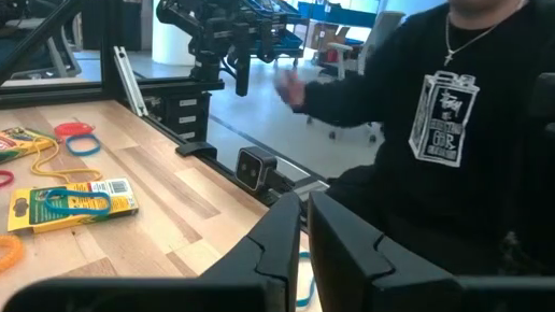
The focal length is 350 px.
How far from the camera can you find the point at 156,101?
0.770 meters

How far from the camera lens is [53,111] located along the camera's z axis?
60.7 cm

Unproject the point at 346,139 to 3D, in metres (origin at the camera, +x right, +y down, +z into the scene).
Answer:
(0.601, -0.146, 3.030)

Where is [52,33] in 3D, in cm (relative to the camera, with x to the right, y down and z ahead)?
(-39.1, -21.2, 58.9)

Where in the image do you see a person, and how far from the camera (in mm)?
(466, 111), 523 mm

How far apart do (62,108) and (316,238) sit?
0.675 meters

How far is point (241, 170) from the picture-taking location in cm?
45.5

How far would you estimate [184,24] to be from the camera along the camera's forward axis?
0.786 m

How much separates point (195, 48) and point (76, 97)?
28.2 cm

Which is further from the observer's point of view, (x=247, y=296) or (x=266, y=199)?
(x=266, y=199)

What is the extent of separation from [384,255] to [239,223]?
0.340 meters

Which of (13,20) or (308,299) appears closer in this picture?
(308,299)

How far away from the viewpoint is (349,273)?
68 millimetres

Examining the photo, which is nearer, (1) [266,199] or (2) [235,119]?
(1) [266,199]

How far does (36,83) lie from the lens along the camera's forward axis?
67.5 cm

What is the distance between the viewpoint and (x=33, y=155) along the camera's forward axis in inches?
18.08

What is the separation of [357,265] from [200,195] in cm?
38.8

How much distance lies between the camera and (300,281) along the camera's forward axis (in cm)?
32.6
